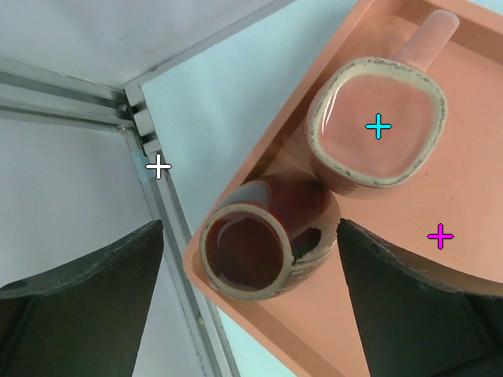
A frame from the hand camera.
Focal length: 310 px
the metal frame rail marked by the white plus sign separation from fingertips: 16.2 centimetres.
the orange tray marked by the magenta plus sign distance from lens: 18.2 centimetres.
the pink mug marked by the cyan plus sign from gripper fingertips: 7.4 centimetres.
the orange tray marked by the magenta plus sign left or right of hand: Right.
